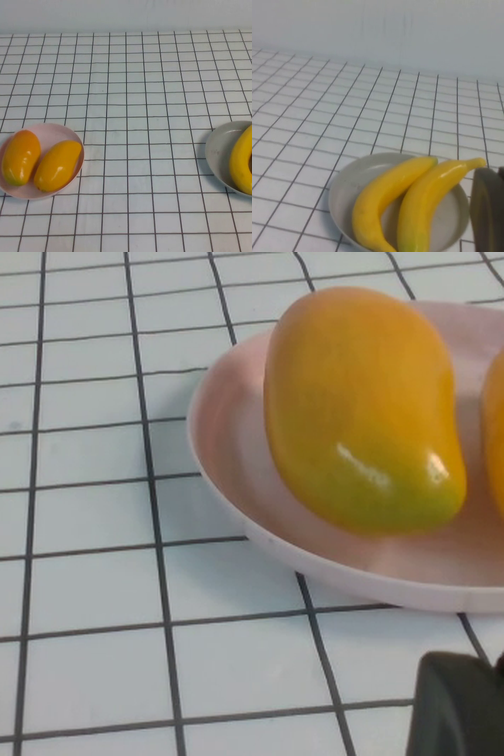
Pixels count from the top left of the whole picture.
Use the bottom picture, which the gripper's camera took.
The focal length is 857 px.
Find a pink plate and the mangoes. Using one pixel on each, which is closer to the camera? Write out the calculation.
Pink plate: at (237, 489), depth ≈ 33.3 cm
Mangoes: at (365, 410), depth ≈ 27.9 cm
Comparison: 27.9 < 33.3
Closer to the camera: mangoes
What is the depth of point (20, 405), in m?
0.393
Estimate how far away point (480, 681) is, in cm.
10.0
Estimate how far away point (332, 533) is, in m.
0.314
